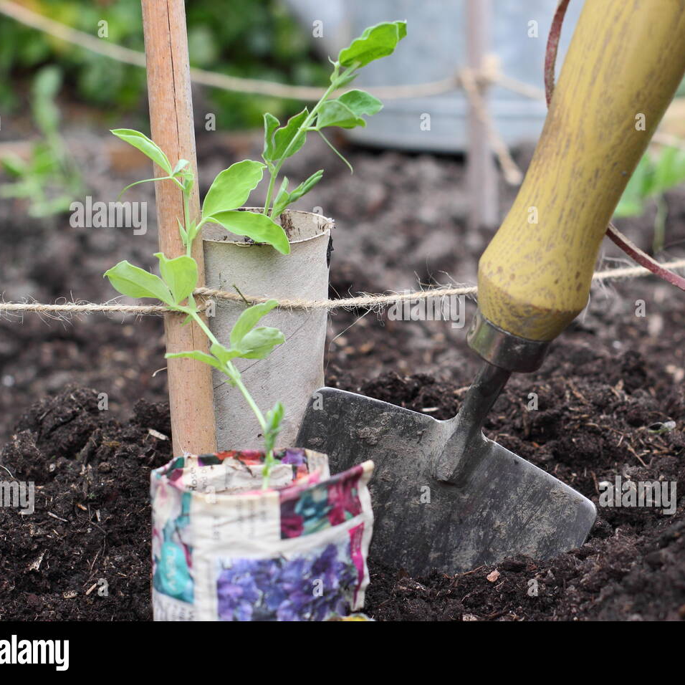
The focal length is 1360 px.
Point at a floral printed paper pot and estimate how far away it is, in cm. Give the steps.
Pixel: (258, 539)
Edges: (152, 541), (370, 535)
Size in pixels = sqrt((370 - 152)**2 + (541 - 535)**2) = 218 px
Physical size ~ 5.5 cm
Depth = focal length * physical size / size in pixels = 1360 * 5.5 / 218 = 34.3 cm
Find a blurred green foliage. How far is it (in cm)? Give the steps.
Pixel: (45, 157)
Edges: (40, 217), (49, 64)
Size in pixels = sqrt((49 - 40)**2 + (217 - 64)**2) = 153 px
Physical size ~ 9.3 cm
Depth = focal length * physical size / size in pixels = 1360 * 9.3 / 153 = 82.7 cm
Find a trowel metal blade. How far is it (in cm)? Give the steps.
Pixel: (436, 505)
Edges: (302, 424), (575, 547)
Size in pixels = sqrt((575 - 302)**2 + (547 - 424)**2) = 299 px
Physical size ~ 9.2 cm
Depth = focal length * physical size / size in pixels = 1360 * 9.2 / 299 = 41.8 cm
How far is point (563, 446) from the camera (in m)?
0.451
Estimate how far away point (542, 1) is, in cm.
91.2
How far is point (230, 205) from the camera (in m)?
0.384
